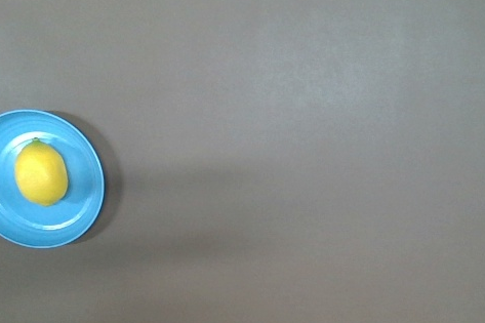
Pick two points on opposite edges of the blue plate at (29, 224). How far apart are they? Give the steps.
Physical size ~ 19.6 cm
Edges: (34, 110), (34, 247)
Apparent size = 247 - 110 = 137 px
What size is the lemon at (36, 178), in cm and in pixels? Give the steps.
Physical size ~ 6.9 cm
Edges: (22, 193), (59, 155)
Apparent size = sqrt((59 - 22)**2 + (193 - 155)**2) = 53 px
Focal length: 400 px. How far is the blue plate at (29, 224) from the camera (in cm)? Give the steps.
Depth = focal length * physical size / apparent size = 400 * 19.6 / 137 = 57.2 cm
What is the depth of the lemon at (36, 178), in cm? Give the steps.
Depth = focal length * physical size / apparent size = 400 * 6.9 / 53 = 52.1 cm
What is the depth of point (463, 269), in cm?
59.9
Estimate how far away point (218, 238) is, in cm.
59.3
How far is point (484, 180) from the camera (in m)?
0.571
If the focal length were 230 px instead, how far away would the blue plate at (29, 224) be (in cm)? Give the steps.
Depth = focal length * physical size / apparent size = 230 * 19.6 / 137 = 32.9 cm
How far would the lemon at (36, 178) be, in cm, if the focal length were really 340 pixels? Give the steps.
Depth = focal length * physical size / apparent size = 340 * 6.9 / 53 = 44.3 cm
